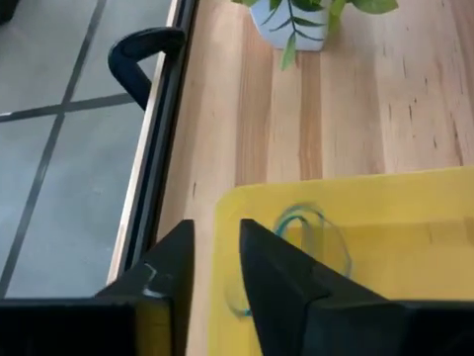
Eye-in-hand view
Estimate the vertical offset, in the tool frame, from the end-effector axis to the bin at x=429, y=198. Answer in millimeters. down 23
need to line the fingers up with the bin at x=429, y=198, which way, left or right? right
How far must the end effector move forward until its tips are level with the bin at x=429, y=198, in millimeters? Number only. 87
